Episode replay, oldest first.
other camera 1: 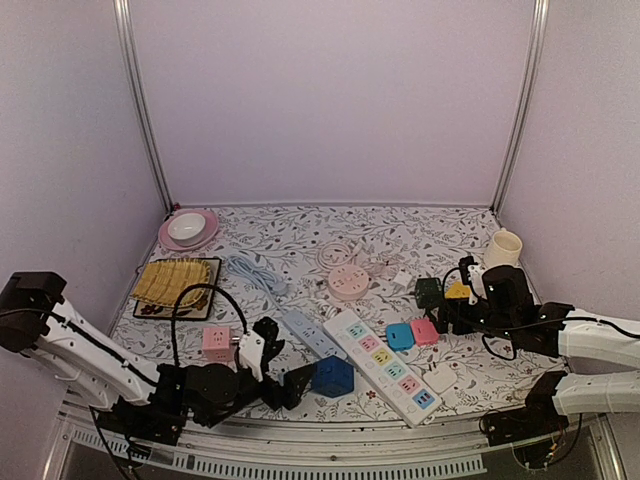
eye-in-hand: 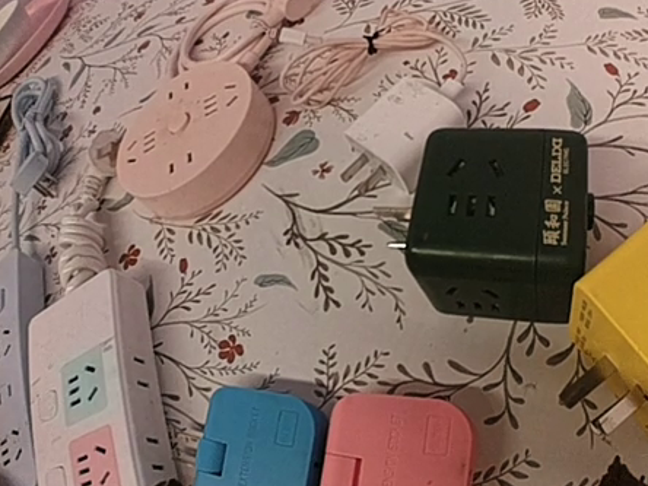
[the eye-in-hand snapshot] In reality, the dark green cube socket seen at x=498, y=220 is 57 millimetres wide.
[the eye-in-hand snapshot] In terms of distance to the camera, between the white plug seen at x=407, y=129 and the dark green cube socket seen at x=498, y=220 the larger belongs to the white plug.
